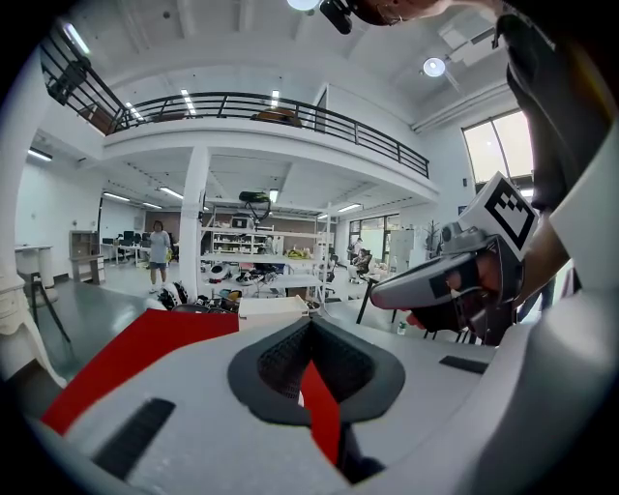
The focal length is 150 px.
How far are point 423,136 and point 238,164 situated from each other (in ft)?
18.456

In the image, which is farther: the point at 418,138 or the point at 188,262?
the point at 418,138

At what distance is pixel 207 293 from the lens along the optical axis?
243.4cm

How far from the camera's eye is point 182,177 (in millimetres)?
2946

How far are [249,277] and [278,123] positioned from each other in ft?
8.999

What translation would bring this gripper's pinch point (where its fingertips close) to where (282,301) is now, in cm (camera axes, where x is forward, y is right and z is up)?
(46.8, -12.0, -17.6)

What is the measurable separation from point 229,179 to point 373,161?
363.4cm

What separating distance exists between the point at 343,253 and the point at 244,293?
14.213 ft

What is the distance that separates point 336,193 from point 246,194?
3315 mm

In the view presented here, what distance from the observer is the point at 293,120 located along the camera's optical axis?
2204mm

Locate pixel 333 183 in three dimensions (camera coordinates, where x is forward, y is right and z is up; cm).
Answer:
(377.2, 63.4, 171.6)

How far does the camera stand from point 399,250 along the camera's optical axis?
4088 mm

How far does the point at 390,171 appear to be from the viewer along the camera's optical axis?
8.685ft

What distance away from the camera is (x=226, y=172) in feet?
10.324

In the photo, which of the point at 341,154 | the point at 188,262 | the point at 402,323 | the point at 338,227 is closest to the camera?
the point at 402,323

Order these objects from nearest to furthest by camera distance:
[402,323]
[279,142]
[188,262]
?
[402,323] < [188,262] < [279,142]

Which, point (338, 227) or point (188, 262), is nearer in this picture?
point (188, 262)

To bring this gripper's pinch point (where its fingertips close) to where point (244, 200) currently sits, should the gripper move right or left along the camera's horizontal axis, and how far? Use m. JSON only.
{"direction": "left", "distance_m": 0.954}

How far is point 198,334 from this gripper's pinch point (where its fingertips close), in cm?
53.1

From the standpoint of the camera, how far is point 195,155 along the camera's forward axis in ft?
5.323

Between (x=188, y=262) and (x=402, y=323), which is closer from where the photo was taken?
(x=402, y=323)

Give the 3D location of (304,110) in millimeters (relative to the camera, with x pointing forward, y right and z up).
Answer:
(2323, -116, 2742)

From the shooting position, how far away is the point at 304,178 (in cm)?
356.6

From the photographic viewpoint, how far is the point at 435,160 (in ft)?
10.286

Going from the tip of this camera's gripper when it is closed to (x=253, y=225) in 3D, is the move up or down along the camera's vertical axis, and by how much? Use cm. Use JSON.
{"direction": "up", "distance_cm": 38.8}

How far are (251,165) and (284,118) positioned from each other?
4.042ft

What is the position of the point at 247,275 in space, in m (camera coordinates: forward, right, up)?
(2.122, -0.967, -0.450)
